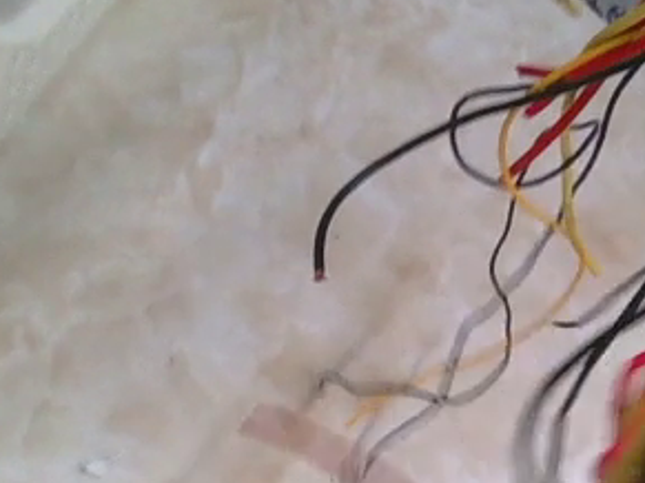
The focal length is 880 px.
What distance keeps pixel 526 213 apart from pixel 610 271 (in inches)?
2.24

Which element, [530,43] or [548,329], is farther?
[530,43]

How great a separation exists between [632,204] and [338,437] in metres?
0.249

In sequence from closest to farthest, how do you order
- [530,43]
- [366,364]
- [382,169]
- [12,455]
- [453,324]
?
[12,455]
[366,364]
[453,324]
[382,169]
[530,43]

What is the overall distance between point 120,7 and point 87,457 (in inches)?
8.55

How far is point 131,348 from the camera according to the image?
34.3 cm

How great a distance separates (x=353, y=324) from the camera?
38.6cm

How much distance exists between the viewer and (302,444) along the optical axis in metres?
0.347

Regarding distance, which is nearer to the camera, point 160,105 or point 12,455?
point 12,455

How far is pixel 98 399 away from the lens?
12.92 inches

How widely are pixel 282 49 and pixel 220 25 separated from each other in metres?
0.032

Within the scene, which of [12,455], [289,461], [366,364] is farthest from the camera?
[366,364]

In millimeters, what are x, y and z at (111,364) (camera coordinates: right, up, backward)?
(-79, -47, -337)

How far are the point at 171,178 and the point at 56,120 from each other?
5.1 cm

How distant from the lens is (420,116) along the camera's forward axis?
469 millimetres

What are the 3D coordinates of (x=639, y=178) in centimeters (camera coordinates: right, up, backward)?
(18.9, 3.8, -51.3)

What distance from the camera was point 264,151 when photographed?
41.8 centimetres

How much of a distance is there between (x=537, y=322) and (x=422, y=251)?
68 millimetres

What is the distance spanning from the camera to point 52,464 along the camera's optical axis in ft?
1.017

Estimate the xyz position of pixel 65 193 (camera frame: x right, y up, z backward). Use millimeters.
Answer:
(-103, 18, -369)

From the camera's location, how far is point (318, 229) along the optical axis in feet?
1.332

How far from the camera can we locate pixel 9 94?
0.338 meters

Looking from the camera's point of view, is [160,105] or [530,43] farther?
[530,43]
